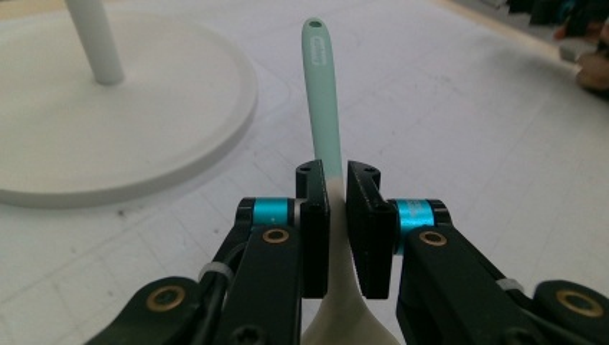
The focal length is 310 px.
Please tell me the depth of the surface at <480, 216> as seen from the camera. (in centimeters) Depth: 20.7 cm.
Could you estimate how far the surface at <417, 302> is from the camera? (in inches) Depth: 2.8 in.
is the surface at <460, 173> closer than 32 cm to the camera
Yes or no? Yes
